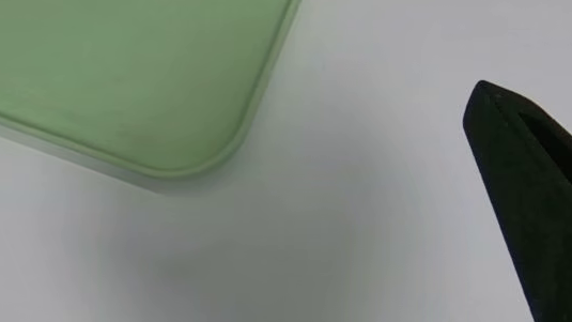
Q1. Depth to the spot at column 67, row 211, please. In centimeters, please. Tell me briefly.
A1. Approximately 29.9 cm.

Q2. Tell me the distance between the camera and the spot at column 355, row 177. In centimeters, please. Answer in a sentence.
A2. The camera is 29.5 cm from the spot at column 355, row 177.

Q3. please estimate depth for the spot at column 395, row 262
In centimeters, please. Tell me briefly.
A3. 28.2 cm, roughly.

